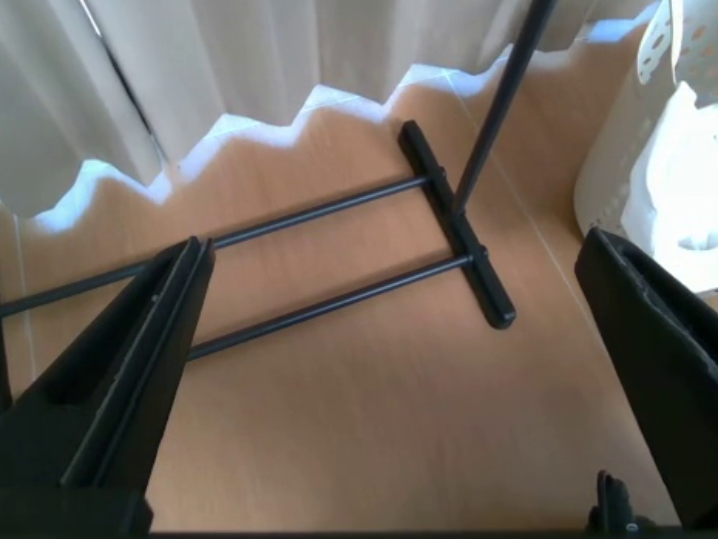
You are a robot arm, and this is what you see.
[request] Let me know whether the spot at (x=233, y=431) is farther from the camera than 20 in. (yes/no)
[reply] Yes.
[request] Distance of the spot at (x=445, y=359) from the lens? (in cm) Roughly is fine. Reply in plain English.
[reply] The spot at (x=445, y=359) is at a depth of 78 cm.
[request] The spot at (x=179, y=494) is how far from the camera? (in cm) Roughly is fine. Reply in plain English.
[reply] From where the picture was taken, the spot at (x=179, y=494) is about 69 cm away.
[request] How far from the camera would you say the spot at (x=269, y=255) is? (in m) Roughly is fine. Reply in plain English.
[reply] The range from the camera to the spot at (x=269, y=255) is 0.84 m.
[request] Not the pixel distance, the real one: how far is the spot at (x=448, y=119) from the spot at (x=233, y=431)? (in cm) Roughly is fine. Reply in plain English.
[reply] The distance of the spot at (x=448, y=119) from the spot at (x=233, y=431) is about 68 cm.
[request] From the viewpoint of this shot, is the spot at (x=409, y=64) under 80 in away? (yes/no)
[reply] Yes.
